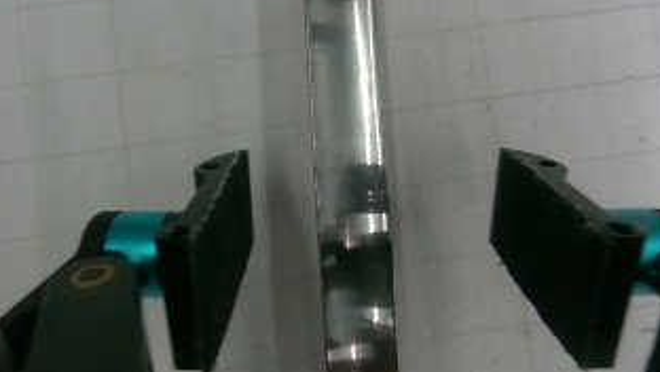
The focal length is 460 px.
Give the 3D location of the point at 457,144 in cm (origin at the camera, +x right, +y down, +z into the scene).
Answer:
(3.3, -1.1, 11.9)

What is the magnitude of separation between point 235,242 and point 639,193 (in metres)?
0.104

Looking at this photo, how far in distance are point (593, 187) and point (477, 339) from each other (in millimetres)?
50

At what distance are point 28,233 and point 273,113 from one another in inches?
2.73

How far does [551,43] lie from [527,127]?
2.3 cm

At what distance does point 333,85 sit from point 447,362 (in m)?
0.075

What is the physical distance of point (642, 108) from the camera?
0.394ft

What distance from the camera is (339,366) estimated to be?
10.5cm

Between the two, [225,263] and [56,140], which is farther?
[56,140]

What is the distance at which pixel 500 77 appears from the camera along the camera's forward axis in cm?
11.9

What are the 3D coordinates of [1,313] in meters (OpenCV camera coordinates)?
(-0.083, 0.032, 0.115)

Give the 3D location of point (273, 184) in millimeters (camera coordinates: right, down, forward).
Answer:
(-14, 0, 117)

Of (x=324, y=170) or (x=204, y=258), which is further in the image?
(x=324, y=170)

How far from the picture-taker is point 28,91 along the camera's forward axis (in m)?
0.116

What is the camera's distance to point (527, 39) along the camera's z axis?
0.119 metres

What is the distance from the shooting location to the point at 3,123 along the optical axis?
115 millimetres

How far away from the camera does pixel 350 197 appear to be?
10.4cm

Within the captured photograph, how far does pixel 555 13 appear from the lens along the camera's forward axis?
0.120m

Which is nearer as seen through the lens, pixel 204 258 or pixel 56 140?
pixel 204 258

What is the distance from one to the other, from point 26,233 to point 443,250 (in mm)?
106

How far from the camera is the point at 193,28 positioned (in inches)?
4.60
